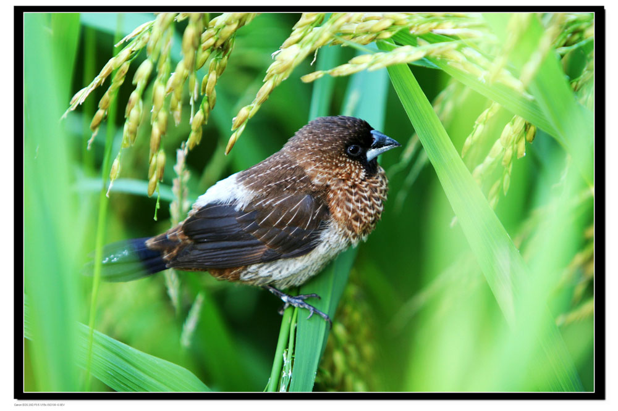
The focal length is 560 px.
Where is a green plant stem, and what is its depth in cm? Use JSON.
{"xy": [102, 213], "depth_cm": 16.6}
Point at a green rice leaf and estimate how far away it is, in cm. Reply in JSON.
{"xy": [482, 224], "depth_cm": 16.4}
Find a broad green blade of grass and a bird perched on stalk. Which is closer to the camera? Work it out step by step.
Broad green blade of grass: pixel (50, 201), depth ≈ 15.8 cm
Bird perched on stalk: pixel (274, 215), depth ≈ 20.2 cm
Compare the depths: 15.8 < 20.2
Answer: broad green blade of grass
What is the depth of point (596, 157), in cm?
17.5
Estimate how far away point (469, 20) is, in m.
0.159
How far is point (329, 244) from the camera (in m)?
0.198
